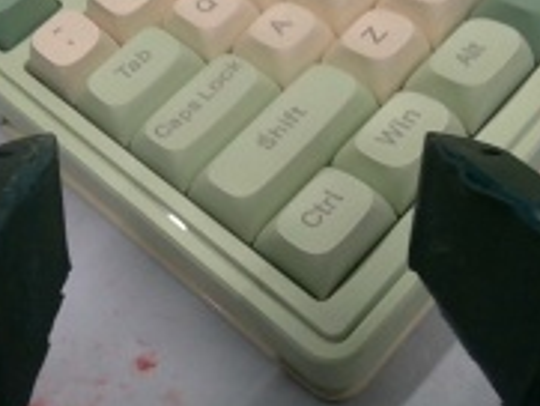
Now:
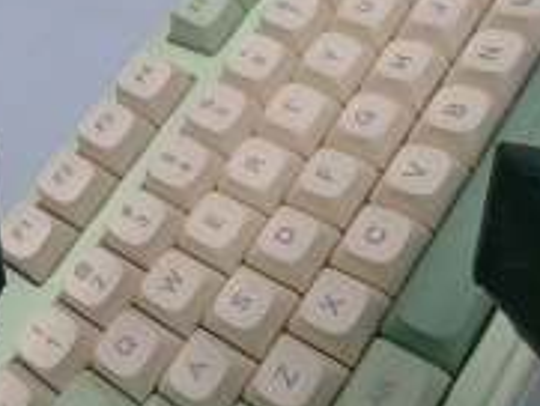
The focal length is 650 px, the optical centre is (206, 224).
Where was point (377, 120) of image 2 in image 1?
out of view
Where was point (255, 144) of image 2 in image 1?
out of view
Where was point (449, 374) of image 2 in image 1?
[534, 56]
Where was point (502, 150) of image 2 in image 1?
on the gripper
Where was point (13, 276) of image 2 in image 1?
out of view
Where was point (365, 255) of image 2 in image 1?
out of view
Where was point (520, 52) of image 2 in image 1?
out of view
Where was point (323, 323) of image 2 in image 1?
out of view
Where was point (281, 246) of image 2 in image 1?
out of view
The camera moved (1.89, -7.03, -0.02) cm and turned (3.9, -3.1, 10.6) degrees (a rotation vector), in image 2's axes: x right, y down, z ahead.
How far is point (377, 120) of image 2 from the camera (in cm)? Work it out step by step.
Same point in image 1: out of view, so can't triangulate
Depth by eye ≈ 16.2 cm
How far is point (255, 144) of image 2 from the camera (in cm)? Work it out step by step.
Same point in image 1: out of view, so can't triangulate
Depth by eye ≈ 17.1 cm
